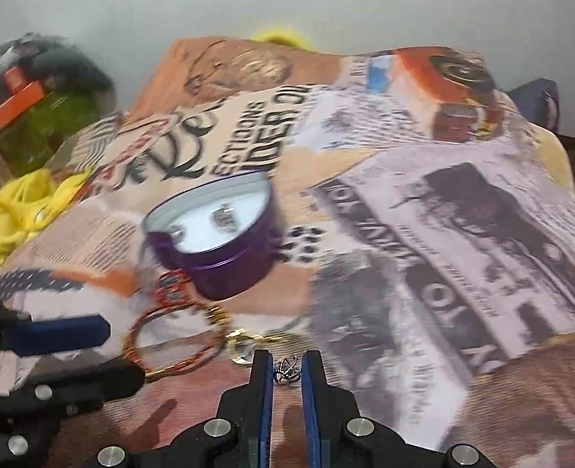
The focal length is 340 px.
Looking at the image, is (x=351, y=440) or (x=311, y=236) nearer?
(x=351, y=440)

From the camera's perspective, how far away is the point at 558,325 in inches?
5.30

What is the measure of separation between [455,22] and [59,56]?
5.783ft

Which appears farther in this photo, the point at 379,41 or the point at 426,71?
the point at 379,41

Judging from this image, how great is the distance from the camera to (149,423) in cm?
13.6

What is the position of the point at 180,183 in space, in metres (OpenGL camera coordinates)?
(-0.106, 0.052, -0.326)

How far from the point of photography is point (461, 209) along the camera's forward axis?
9.03 inches

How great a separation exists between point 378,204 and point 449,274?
8.8 centimetres

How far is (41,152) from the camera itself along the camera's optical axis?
1.297 meters

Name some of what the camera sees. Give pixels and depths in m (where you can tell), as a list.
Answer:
- small silver ring (288, 370)
- gold rings (239, 345)
- bedspread (484, 257): 0.183 m
- bracelet (177, 339)

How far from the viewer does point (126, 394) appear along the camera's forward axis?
12.1 cm

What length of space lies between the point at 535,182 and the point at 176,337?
313 millimetres

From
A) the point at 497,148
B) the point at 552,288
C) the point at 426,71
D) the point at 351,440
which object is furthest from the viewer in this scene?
the point at 426,71

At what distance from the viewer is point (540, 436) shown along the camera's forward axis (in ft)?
0.319

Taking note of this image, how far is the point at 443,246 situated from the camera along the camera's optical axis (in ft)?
0.649

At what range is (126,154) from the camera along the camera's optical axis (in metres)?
0.391

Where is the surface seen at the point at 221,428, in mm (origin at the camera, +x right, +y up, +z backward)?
(-16, -46, -70)

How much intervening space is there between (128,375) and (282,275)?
108 millimetres
